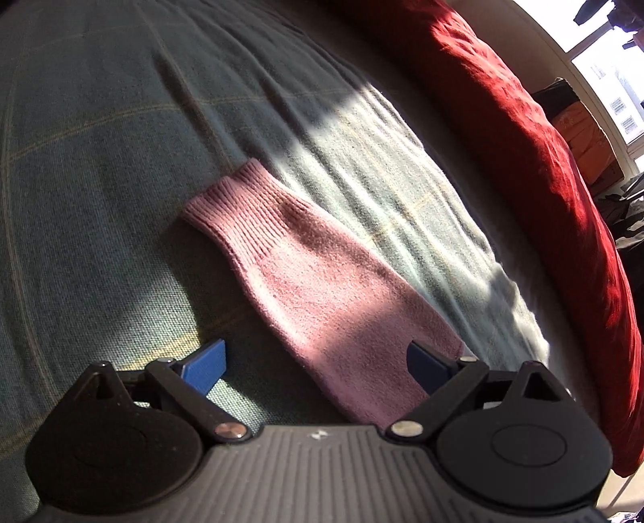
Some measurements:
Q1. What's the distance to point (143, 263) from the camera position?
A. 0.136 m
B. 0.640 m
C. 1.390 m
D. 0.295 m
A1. A

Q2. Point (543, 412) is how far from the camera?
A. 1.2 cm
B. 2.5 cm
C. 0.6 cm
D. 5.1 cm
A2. D

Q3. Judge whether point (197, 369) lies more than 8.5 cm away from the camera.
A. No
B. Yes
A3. B

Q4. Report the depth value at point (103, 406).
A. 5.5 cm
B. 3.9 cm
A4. A

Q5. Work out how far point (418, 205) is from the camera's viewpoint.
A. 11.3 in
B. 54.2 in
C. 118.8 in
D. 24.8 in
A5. A

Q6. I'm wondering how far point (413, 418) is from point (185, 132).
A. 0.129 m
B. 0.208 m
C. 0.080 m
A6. B

